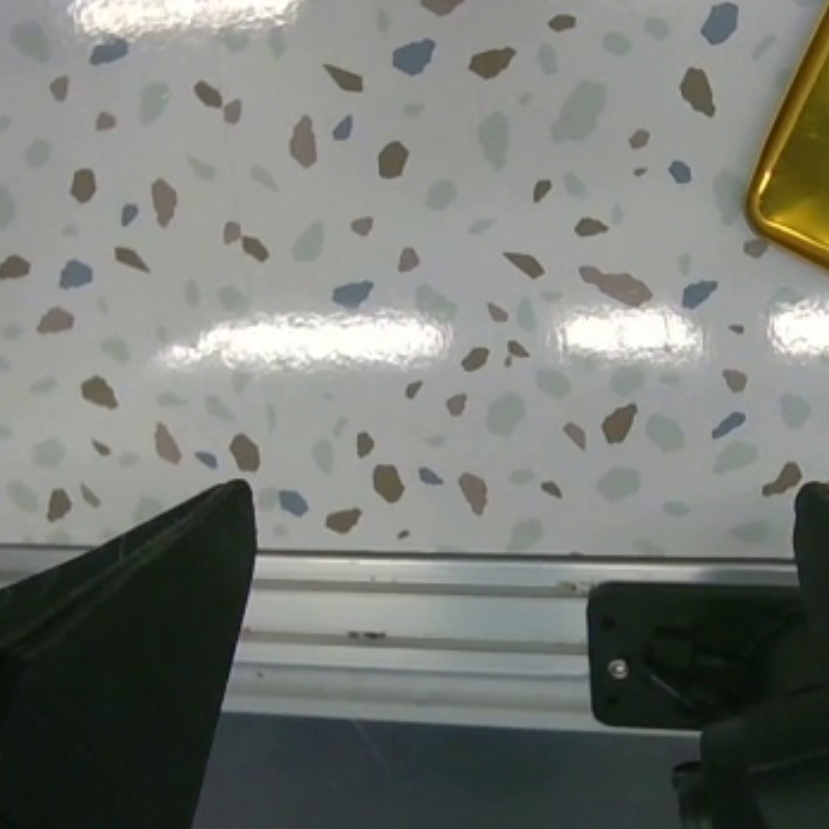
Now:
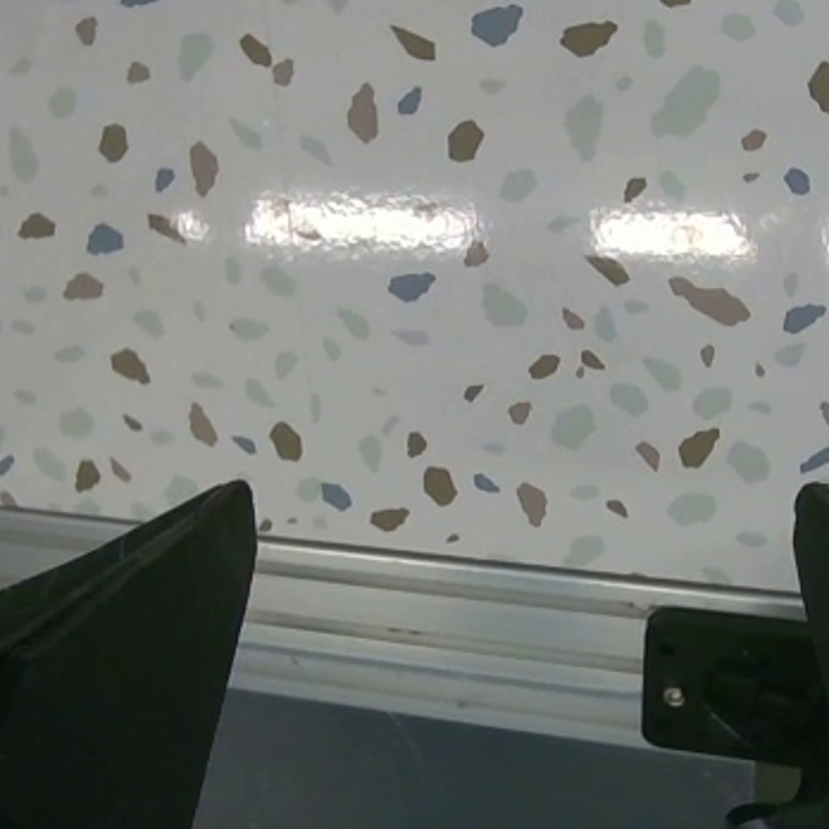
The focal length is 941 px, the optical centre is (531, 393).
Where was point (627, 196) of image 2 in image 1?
[536, 197]
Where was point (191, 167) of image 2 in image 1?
[153, 202]
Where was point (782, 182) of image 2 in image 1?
[667, 173]
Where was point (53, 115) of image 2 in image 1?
[29, 164]
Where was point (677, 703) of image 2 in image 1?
[622, 675]
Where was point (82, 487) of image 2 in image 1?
[54, 516]
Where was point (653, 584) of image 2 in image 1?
[591, 562]
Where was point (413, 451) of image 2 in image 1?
[362, 451]
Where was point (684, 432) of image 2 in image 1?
[605, 410]
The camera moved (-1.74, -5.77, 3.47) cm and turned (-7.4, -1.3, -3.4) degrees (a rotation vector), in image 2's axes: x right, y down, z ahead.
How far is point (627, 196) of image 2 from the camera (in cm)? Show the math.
Match in image 1: (536, 197)
Lens distortion: small
Without the rotation = (536, 197) rotated by (7.4, 1.3, 3.4) degrees = (574, 67)
Parallax in y = 67 − 196 = -129 px
Pixels from centre = 67 − 393 = -326 px
Depth = (focal length × move down − pixels from centre × move ahead) / parallax = (941 × (-5.77) − (-326) × 3.47) / (-129) = (-5429.57 − (-1131.22)) / (-129) = -4298.35 / (-129) = 33.3 cm
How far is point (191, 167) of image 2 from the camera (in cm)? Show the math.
Match in image 1: (153, 202)
Lens distortion: small
Without the rotation = (153, 202) rotated by (7.4, 1.3, 3.4) degrees = (180, 51)
Parallax in y = 51 − 167 = -116 px
Pixels from centre = 51 − 393 = -342 px
Depth = (focal length × move down − pixels from centre × move ahead) / parallax = (941 × (-5.77) − (-342) × 3.47) / (-116) = (-5429.57 − (-1186.74)) / (-116) = -4242.83 / (-116) = 36.6 cm
